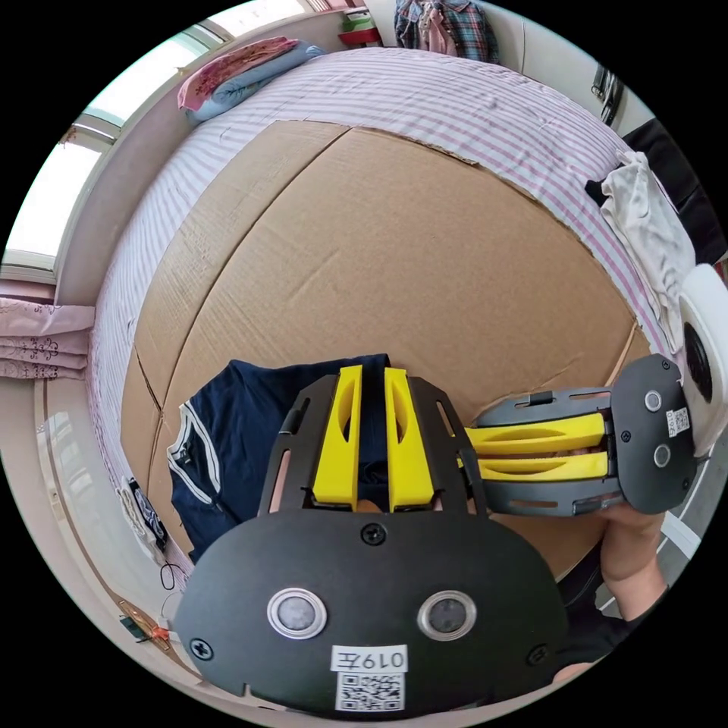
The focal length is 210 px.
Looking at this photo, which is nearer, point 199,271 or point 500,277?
point 500,277

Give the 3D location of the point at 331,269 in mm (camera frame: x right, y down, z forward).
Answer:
(-48, -135, 271)

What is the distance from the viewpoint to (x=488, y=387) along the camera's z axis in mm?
228

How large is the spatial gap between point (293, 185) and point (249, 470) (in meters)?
0.51

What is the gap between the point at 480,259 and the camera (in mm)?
224

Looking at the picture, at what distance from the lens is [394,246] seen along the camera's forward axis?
24.9 centimetres

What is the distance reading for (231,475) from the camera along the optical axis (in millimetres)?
315

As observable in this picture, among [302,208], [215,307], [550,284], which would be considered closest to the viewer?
[550,284]

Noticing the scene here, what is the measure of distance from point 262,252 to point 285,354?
18.5 centimetres

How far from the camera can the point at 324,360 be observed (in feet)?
0.90

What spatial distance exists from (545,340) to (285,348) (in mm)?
347

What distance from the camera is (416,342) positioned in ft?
0.81

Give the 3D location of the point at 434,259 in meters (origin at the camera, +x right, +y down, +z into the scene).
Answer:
(0.084, -0.135, 0.238)

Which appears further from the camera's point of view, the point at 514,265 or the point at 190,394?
the point at 190,394

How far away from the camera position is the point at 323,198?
274 mm

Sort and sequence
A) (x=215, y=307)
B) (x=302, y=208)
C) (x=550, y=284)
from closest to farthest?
(x=550, y=284) → (x=302, y=208) → (x=215, y=307)

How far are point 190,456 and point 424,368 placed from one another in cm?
49.7

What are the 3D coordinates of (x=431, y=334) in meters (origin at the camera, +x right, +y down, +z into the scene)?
(0.077, -0.041, 0.242)

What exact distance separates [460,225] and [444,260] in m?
0.06

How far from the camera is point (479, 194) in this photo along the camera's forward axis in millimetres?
215

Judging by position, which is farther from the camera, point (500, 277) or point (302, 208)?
point (302, 208)

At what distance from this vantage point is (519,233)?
207 mm

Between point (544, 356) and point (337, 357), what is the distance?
26.3 cm
